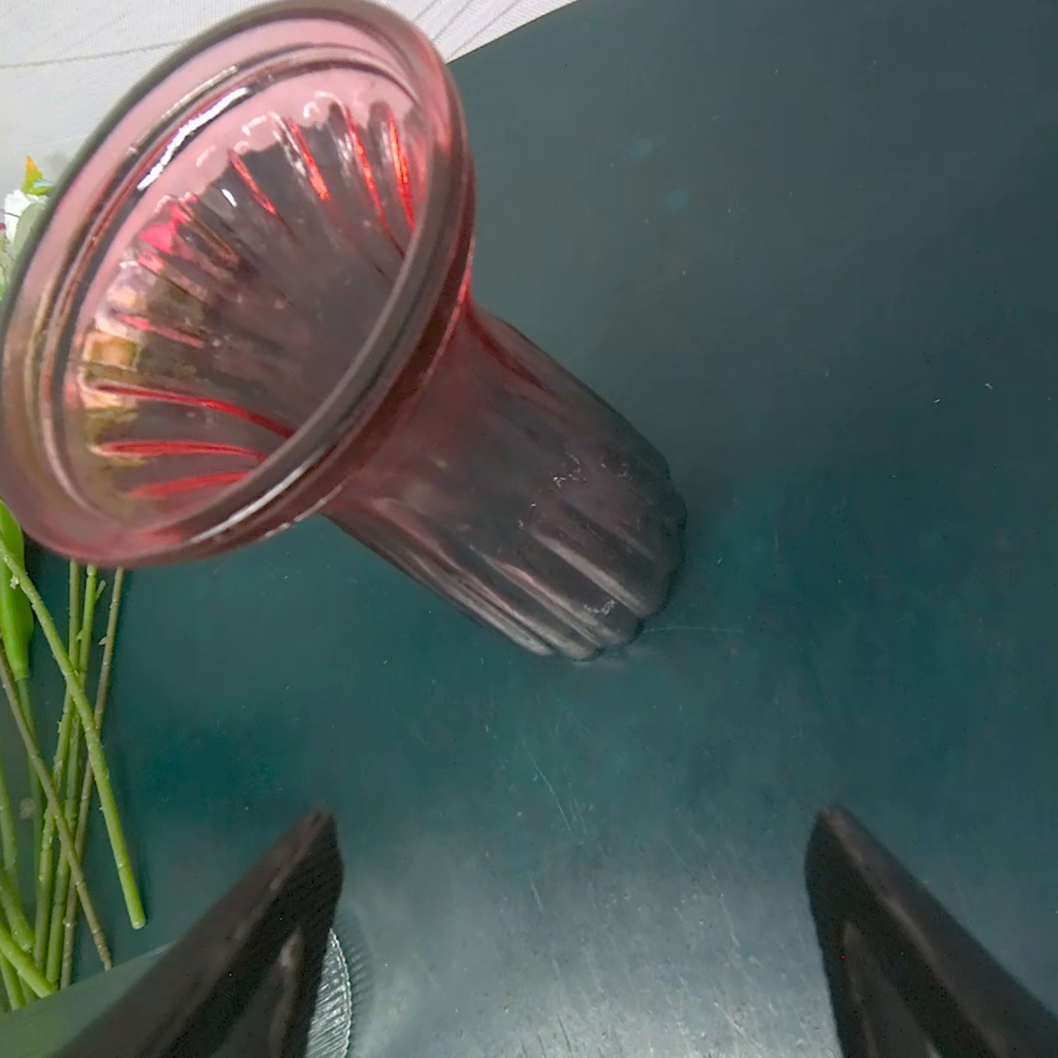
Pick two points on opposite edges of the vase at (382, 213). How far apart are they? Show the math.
Real size ≈ 8.4 cm
Opposite edges: (323, 512), (419, 33)
Size in the image = √((419 - 323)² + (512 - 33)²) = 489 px
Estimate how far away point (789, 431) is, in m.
0.285
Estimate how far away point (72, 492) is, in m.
0.104
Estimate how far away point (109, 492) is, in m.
0.107
